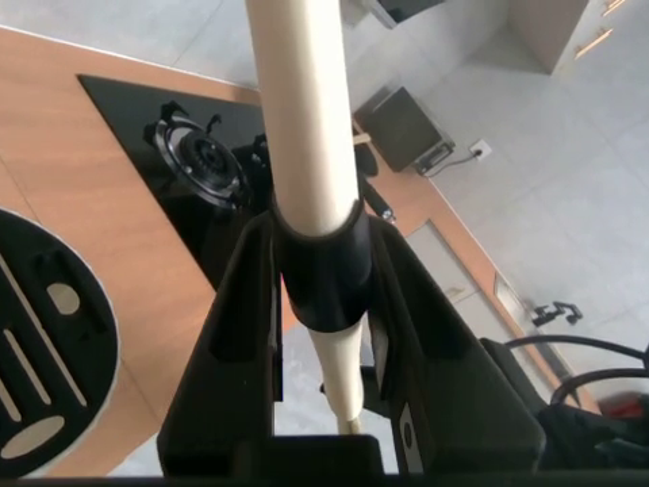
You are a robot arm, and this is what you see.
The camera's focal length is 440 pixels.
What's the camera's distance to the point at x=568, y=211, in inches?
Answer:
78.3 in
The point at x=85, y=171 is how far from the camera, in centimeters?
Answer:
53.3 cm
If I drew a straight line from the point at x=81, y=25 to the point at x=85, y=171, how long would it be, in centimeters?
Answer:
29.1 cm
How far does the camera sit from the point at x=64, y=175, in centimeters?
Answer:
50.1 cm
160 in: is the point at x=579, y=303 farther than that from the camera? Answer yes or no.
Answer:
No
